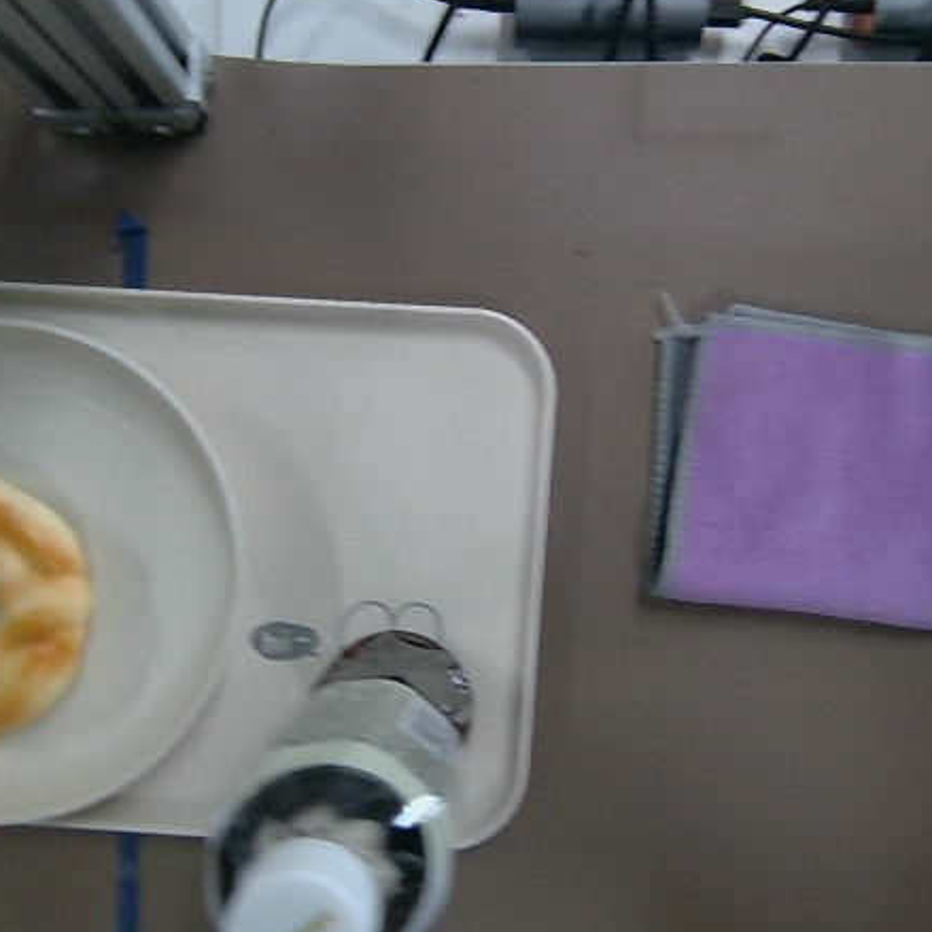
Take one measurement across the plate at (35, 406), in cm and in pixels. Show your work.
Actual size ≈ 19.7 cm
Opposite edges: (11, 321), (11, 822)
Apparent size = 822 − 321 = 501 px
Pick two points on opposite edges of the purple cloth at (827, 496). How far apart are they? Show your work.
Actual size ≈ 11.6 cm
Opposite edges: (814, 613), (848, 326)
Apparent size = √((848 − 814)² + (613 − 326)²) = 289 px
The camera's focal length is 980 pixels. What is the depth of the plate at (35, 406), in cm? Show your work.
Depth = focal length × actual size / apparent size = 980 × 19.7 / 501 = 38.5 cm
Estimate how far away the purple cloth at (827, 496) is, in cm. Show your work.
Depth = focal length × actual size / apparent size = 980 × 11.6 / 289 = 39.3 cm
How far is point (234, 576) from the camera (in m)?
0.39
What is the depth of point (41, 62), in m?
0.34
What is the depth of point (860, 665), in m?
0.41
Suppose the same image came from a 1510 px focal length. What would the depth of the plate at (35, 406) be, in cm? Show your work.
Depth = focal length × actual size / apparent size = 1510 × 19.7 / 501 = 59.4 cm
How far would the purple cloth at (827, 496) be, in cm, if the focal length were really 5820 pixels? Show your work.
Depth = focal length × actual size / apparent size = 5820 × 11.6 / 289 = 233.6 cm
